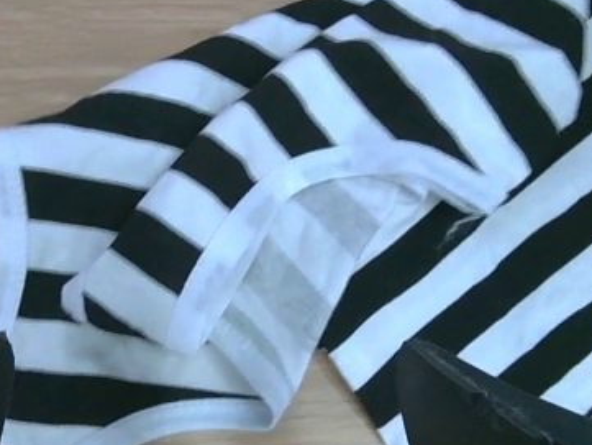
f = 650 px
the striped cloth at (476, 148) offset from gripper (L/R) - Right: 0.105 m.
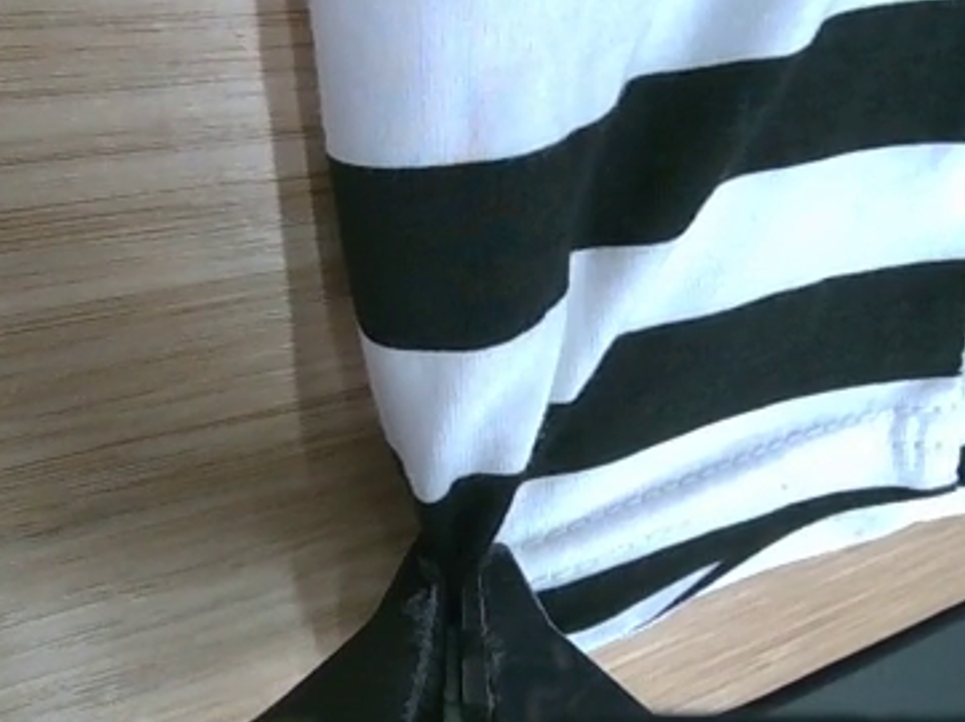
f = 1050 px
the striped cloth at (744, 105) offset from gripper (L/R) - Right: 0.036 m.
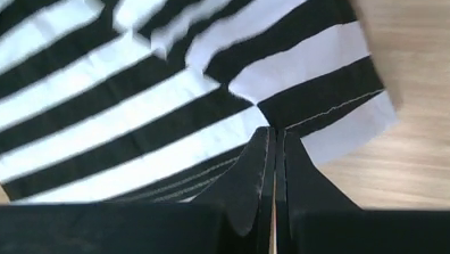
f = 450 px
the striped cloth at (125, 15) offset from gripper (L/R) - Left: 0.093 m.
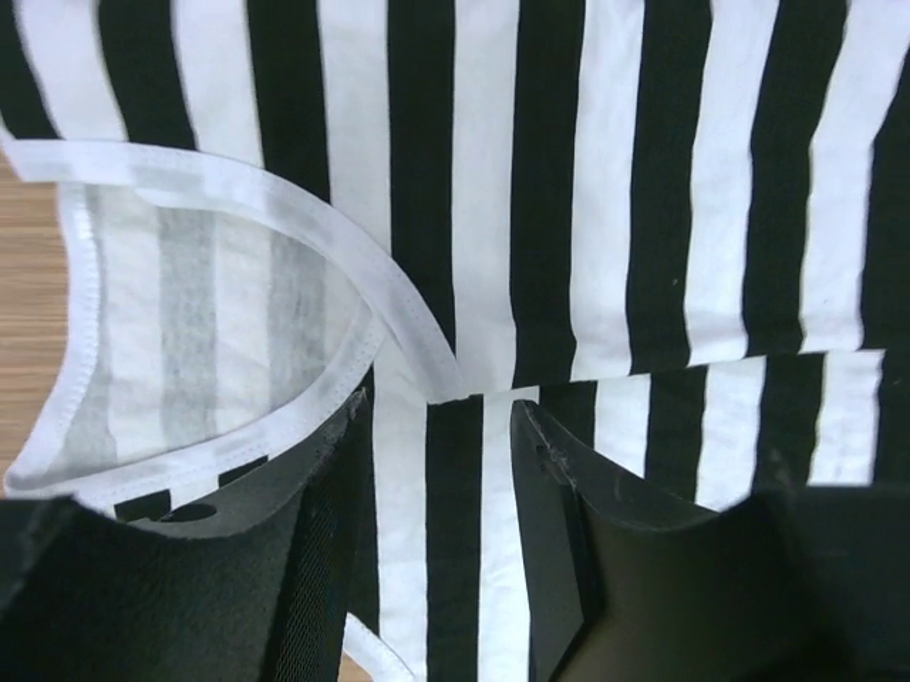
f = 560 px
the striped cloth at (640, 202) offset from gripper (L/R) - Right: 0.064 m.
